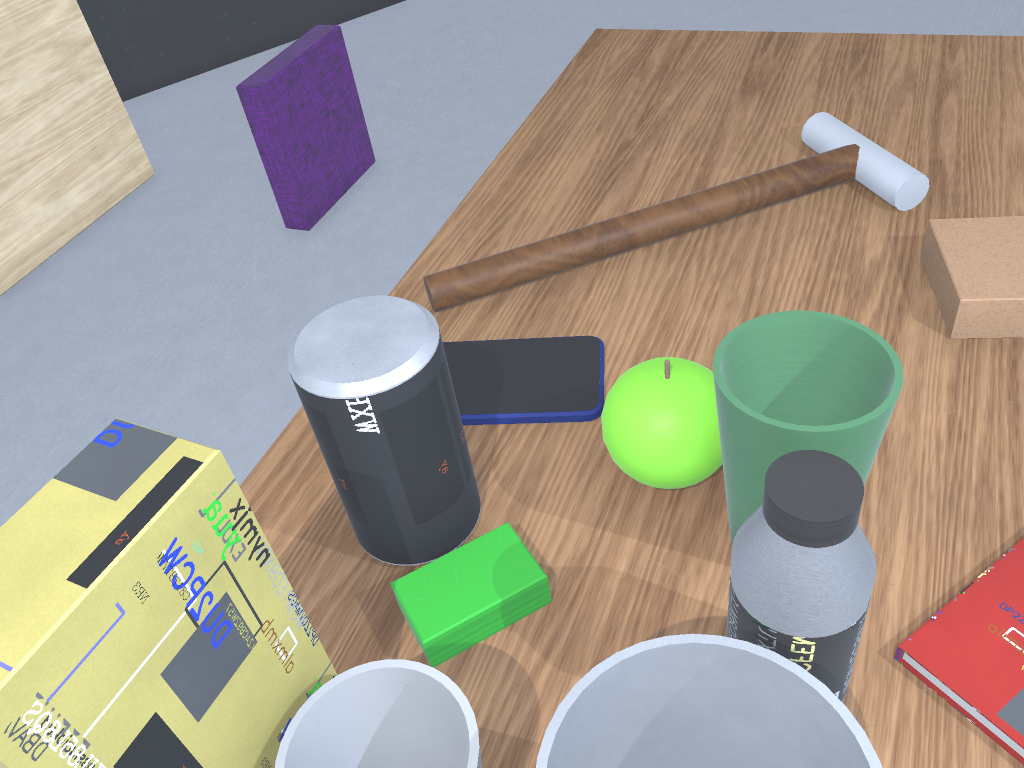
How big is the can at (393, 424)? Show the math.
Actual span ≈ 13.0 cm
Opposite edges: (345, 302), (445, 553)
Span in pixels = √((445 − 345)² + (553 − 302)²) = 270 px
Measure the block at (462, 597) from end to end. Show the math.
Actual span ≈ 6.2 cm
Opposite edges: (410, 626), (534, 559)
Span in pixels = √((534 − 410)² + (626 − 559)²) = 141 px
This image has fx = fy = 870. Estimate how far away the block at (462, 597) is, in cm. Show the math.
Distance from the camera = focal length × actual span ÷ span in pixels = 870 × 6.2 ÷ 141 = 38.3 cm
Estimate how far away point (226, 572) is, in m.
0.250
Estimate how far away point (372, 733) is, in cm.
31.1
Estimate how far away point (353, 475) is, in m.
0.385
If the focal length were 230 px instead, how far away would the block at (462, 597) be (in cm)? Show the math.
Distance from the camera = focal length × actual span ÷ span in pixels = 230 × 6.2 ÷ 141 = 10.1 cm
